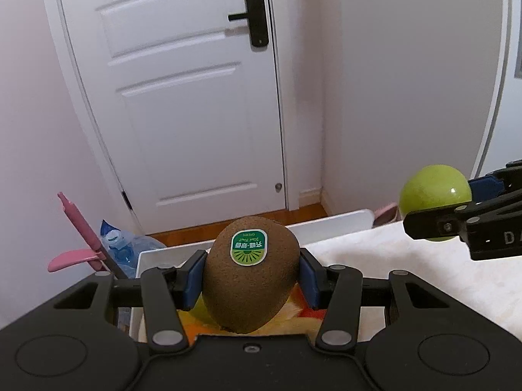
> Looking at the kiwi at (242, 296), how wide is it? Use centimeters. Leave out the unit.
4
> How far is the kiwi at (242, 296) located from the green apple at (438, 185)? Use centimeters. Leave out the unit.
14
